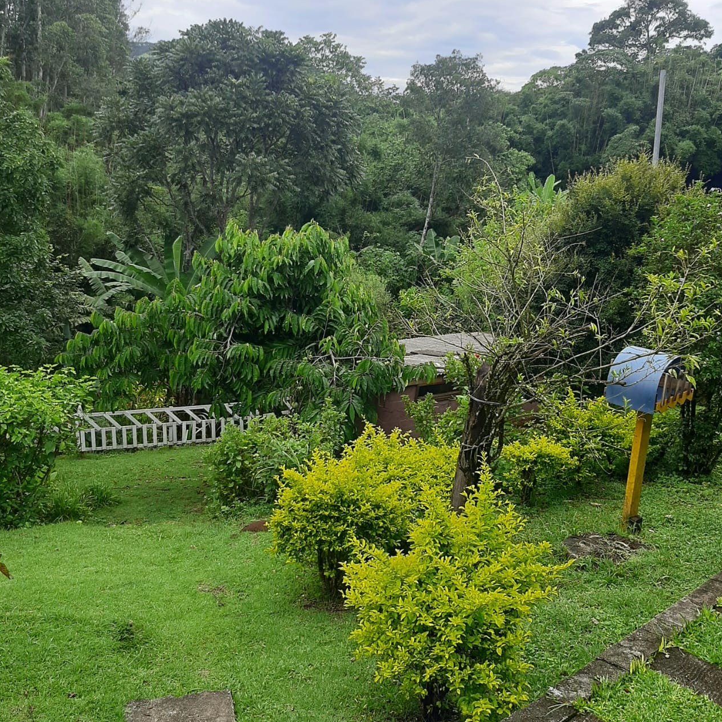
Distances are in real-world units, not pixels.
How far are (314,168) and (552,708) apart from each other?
58.6ft

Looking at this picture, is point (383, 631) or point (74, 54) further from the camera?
point (74, 54)

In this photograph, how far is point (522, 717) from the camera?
2830 millimetres

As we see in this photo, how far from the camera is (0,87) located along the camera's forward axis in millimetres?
9956

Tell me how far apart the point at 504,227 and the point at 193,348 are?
164 inches

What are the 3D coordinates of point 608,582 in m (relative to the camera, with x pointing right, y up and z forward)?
(1.79, -1.60, 4.47)

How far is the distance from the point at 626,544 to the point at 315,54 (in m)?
34.2

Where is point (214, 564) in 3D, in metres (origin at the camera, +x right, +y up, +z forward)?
(-1.23, -1.70, 5.18)

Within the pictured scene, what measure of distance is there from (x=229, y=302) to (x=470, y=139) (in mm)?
18729

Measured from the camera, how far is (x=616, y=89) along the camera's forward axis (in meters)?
31.7

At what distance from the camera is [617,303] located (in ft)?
30.1

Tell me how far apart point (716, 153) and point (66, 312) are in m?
30.2

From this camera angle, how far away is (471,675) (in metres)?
2.73

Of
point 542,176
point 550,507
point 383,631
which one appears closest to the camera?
point 383,631

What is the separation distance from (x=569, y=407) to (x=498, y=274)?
267 cm

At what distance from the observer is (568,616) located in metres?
3.92

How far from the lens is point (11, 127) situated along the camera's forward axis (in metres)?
9.67

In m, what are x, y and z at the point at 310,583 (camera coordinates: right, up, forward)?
(-0.39, -1.71, 4.74)

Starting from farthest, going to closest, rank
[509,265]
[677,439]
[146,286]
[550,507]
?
1. [146,286]
2. [677,439]
3. [550,507]
4. [509,265]

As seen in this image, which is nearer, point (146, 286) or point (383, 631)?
point (383, 631)

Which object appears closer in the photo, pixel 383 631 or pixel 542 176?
pixel 383 631

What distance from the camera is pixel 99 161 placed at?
20989 millimetres

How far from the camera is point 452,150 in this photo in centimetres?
2400
